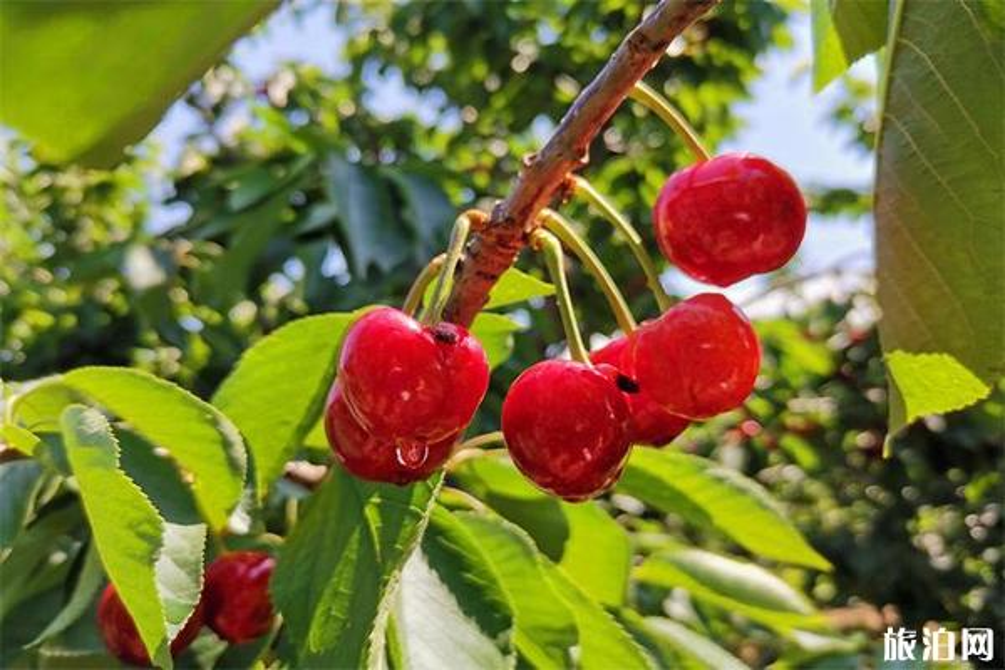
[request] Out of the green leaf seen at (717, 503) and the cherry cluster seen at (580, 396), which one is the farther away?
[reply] The green leaf is further.
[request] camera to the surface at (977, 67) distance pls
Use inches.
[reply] Looks like 10 in.
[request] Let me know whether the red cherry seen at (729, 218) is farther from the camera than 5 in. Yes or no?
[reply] yes
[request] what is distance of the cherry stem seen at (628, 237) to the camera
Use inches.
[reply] Estimated at 11 in.
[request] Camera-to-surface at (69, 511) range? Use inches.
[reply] 13 in, roughly.
